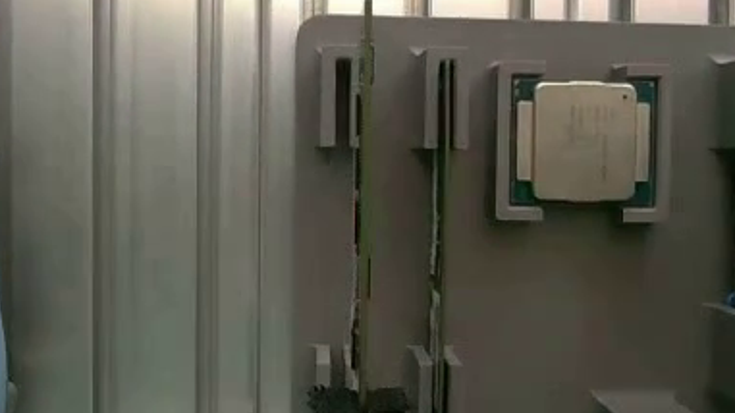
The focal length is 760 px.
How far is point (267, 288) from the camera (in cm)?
29.3
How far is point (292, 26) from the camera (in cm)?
29.1
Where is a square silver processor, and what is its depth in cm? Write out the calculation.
Pixel: (585, 141)
Opposite edges: (585, 82), (585, 201)
Size in the image = 201 - 82 = 119 px
Physical size: about 4.3 cm
Distance = focal length * physical size / size in the image = 760 * 4.3 / 119 = 27.5 cm
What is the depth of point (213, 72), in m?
0.293
